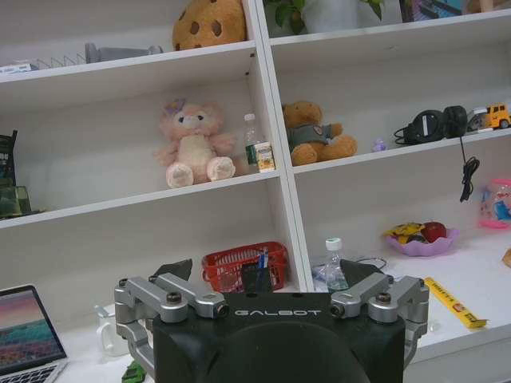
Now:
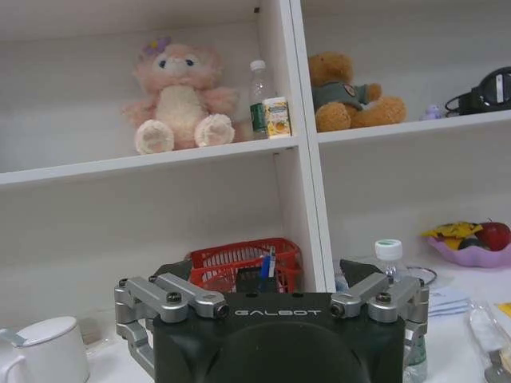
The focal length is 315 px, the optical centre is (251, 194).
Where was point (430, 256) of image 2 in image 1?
[389, 250]
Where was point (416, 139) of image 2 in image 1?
[374, 160]
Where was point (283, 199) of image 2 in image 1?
[273, 212]
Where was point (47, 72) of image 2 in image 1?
[94, 126]
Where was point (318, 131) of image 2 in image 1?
[293, 165]
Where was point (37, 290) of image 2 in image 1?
[92, 289]
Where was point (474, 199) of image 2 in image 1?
[423, 205]
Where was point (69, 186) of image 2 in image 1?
[112, 209]
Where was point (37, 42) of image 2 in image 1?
[87, 105]
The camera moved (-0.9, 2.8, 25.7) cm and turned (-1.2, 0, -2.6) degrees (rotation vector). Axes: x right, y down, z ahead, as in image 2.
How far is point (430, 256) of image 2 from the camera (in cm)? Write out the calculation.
Same point in image 1: (389, 250)
Lens distortion: small
With the camera's turn undone = (389, 250) rotated by (1.2, 0, 2.6) degrees = (386, 249)
Disparity in x = 386 - 430 = -44 px
Pixels from centre = 386 - 251 = 135 px
Depth = (focal length · move right - pixels from centre · move ahead) / disparity = (315 · (-0.9) - 135 · 25.7) / (-44) = (-283.5 - 3469.5) / (-44) = -3753 / (-44) = 85.3 cm
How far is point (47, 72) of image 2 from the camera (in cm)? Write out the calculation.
Same point in image 1: (94, 126)
Lens distortion: small
With the camera's turn undone = (94, 126) rotated by (1.2, 0, 2.6) degrees = (97, 112)
Disparity in x = 97 - 47 = 50 px
Pixels from centre = 97 - 251 = -154 px
Depth = (focal length · move right - pixels from centre · move ahead) / disparity = (315 · (-0.9) - (-154) · 25.7) / 50 = (-283.5 - (-3957.8)) / 50 = 3674.3 / 50 = 73.5 cm
